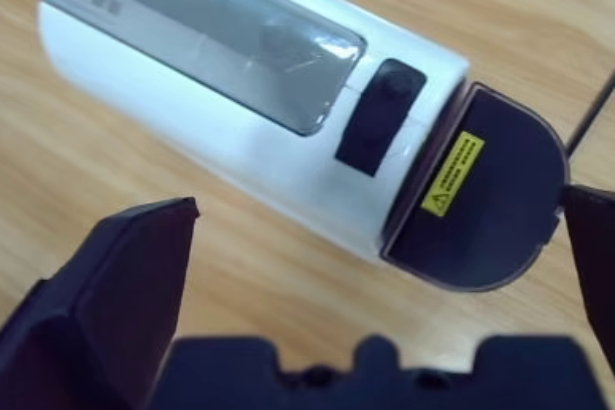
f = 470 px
How wide should I open the fingers to get around the dark tank lid located at 477,201?
Answer: approx. 6.7 cm
How long is the dark tank lid located at 477,201 at its longest point?
Answer: approx. 10.1 cm
